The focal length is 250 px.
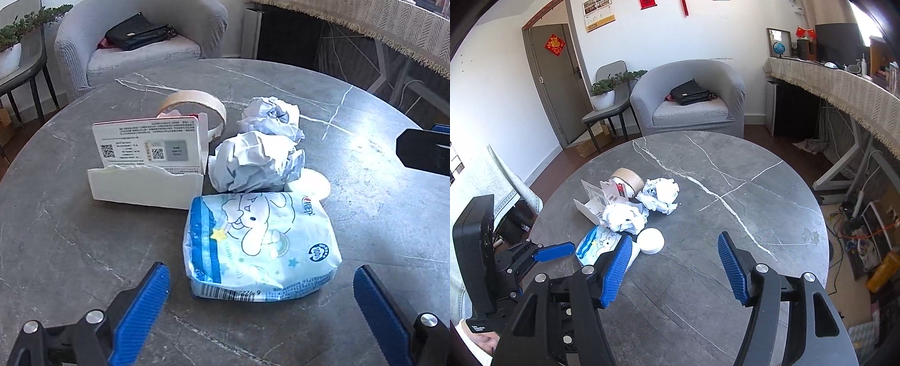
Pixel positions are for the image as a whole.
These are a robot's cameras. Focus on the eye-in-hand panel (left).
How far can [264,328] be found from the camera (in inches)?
4.15

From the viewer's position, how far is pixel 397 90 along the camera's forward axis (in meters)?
0.895

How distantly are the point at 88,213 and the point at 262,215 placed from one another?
116 millimetres

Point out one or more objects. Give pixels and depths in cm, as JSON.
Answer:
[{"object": "blue wrapper", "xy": [262, 246], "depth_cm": 12.4}, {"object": "tape roll", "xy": [196, 106], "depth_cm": 17.5}, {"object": "torn box", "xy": [148, 171], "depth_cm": 13.7}, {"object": "round table", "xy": [57, 246], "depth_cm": 13.5}]

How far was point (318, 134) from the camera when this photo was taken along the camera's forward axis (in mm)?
218

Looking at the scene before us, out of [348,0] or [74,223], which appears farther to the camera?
[348,0]

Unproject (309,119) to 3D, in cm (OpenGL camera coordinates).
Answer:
(8.4, 6.5, -23.8)

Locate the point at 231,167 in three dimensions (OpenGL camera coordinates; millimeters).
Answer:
(4, 9, -134)

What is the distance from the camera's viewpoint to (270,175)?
0.430 feet

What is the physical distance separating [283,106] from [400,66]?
1.079 metres

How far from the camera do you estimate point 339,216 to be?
0.501 feet

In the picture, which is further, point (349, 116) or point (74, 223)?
point (349, 116)

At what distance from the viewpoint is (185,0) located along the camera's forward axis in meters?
0.952

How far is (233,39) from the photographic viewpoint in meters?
1.522

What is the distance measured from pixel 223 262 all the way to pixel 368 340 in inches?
3.44

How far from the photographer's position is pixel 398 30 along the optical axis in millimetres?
564

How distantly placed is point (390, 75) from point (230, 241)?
120.8 cm

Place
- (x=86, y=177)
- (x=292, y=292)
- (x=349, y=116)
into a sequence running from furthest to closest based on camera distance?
(x=349, y=116), (x=86, y=177), (x=292, y=292)
